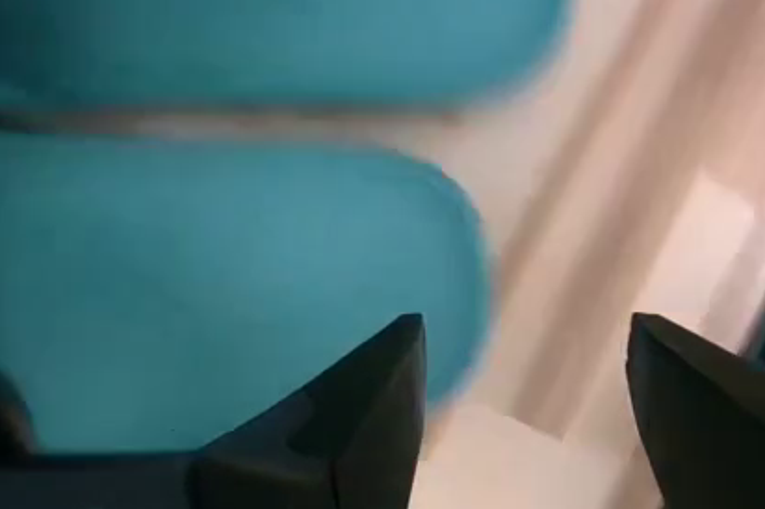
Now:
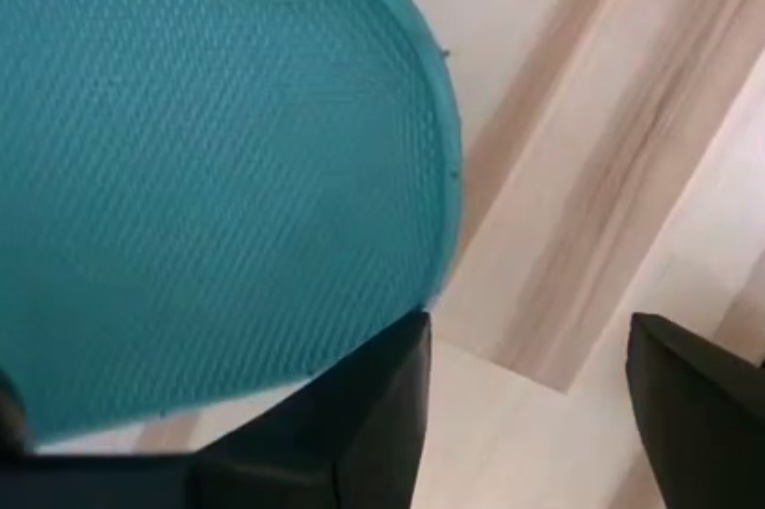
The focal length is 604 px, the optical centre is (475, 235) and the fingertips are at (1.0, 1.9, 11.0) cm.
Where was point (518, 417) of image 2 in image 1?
[527, 457]
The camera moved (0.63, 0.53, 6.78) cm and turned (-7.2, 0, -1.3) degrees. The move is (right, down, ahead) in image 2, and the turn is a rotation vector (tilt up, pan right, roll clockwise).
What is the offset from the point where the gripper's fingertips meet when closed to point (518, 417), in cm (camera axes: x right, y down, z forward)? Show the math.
In image 1: (527, 457)
Lens distortion: small
Corrected for the turn = (527, 457) rotated by (7.2, 0, 1.3) degrees = (521, 375)
Shift in y = 375 − 417 = -42 px
Pixels from centre = 375 − 235 = 140 px
Depth = (focal length × move down − pixels from centre × move ahead) ÷ shift = (604 × 0.53 − 140 × 6.78) ÷ (-42) = (320.12 − 949.2) ÷ (-42) = -629.08 ÷ (-42) = 15.0 cm
Right of the camera = (x − centre x) × depth ÷ focal length = (518 − 475) × 15.0 ÷ 604 = 1.1 cm
Down from the camera = (y − centre y) × depth ÷ focal length = (417 − 235) × 15.0 ÷ 604 = 4.5 cm
From the fingertips = (right, down, depth) − fingertips = (1.1, 4.5, 15.0) − (1.0, 1.9, 11.0) = (0.1, 2.6, 4.0) cm
Between the fingers? no
